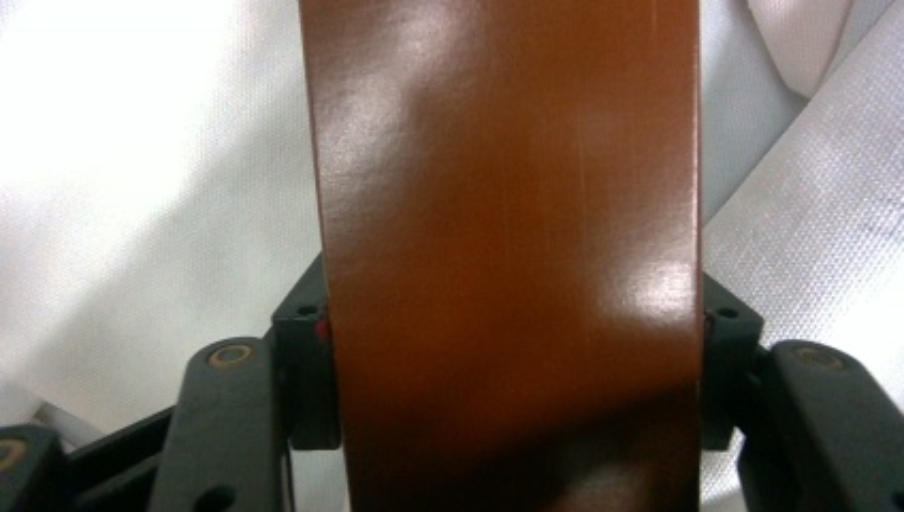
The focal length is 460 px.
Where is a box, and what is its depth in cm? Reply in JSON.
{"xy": [512, 246], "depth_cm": 6.7}
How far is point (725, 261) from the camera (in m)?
0.099
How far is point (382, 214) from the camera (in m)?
0.067
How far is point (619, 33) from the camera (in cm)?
6.2
